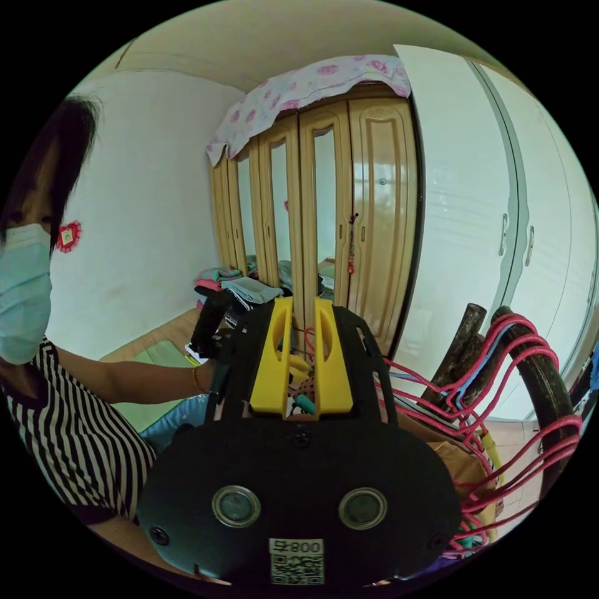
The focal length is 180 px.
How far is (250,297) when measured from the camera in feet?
4.83

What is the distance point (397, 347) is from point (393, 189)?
1.24m

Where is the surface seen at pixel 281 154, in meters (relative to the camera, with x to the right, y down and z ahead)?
(-0.211, -1.511, 1.367)

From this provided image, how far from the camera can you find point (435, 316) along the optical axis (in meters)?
1.09

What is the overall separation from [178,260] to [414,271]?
2.47 m

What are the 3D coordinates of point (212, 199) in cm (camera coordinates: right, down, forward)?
(-117.4, -139.2, 188.1)

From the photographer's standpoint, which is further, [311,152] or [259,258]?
[259,258]

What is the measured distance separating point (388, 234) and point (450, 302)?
2.252ft

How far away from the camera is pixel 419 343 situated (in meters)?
1.23

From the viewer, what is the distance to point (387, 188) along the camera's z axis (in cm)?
103.6

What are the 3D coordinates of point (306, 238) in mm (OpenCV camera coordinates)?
(35, -618, 1531)

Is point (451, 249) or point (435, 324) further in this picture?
point (435, 324)

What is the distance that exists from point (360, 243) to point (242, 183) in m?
1.48

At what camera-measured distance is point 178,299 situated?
1.91 metres

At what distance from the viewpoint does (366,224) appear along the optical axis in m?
1.22

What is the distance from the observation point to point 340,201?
1.22 metres

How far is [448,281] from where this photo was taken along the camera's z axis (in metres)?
0.96

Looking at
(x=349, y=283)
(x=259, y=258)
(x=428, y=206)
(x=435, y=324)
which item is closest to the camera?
(x=428, y=206)

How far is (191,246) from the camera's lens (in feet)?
6.27

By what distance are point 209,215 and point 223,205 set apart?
1.134ft

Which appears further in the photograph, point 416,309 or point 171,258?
point 171,258

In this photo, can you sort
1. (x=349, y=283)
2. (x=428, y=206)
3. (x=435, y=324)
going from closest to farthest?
(x=428, y=206) → (x=435, y=324) → (x=349, y=283)

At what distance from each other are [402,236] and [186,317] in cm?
243.5
